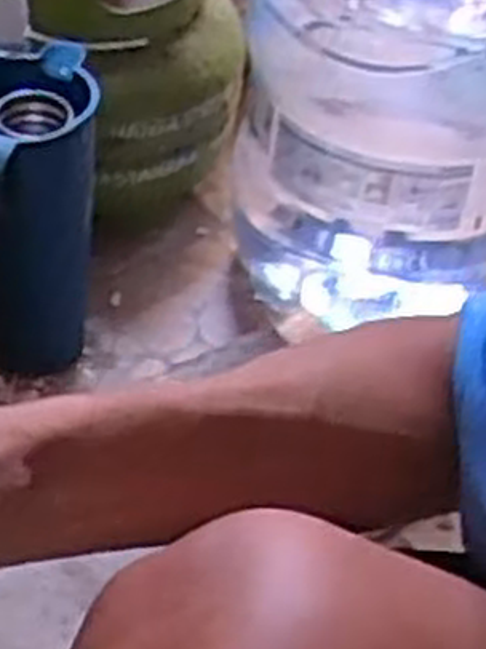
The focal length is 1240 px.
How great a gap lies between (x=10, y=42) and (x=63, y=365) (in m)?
0.24

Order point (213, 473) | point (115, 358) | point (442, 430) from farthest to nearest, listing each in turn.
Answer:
point (115, 358)
point (442, 430)
point (213, 473)

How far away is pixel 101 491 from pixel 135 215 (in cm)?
68.5

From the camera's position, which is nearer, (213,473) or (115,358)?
(213,473)

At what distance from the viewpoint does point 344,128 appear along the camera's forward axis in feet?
2.83

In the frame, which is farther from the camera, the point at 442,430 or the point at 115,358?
the point at 115,358

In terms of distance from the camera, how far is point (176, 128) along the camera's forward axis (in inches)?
38.26

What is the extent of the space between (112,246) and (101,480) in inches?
26.69

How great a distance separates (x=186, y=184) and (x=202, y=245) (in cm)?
6.5

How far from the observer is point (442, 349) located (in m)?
0.47

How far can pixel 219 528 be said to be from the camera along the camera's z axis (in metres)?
0.36

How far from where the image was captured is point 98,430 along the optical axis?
0.37 meters

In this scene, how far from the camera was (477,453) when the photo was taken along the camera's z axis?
17.48 inches

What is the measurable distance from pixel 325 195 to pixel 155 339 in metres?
0.20

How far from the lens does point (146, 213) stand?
1051 mm

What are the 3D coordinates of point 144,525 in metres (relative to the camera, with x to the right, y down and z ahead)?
(-0.032, 0.065, 0.399)

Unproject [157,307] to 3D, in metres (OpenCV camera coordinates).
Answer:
(-0.070, -0.014, 1.007)

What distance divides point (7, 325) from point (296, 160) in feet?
0.78

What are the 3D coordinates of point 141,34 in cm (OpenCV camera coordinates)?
(-7.8, -22.2, 94.8)

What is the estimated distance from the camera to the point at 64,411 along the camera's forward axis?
371mm

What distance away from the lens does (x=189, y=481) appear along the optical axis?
15.69 inches

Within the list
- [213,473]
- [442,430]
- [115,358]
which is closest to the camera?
[213,473]
